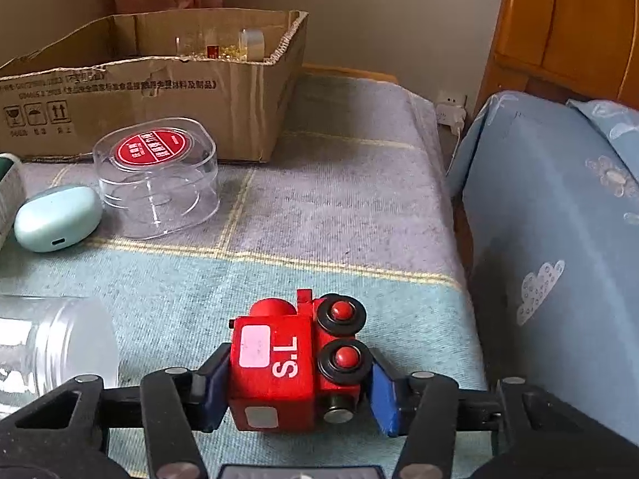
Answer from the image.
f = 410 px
Measured across, the red toy train located at column 298, row 364 comes to 43 mm.
Seen from the camera, the box located at column 116, row 73 lies at a depth of 235 mm.
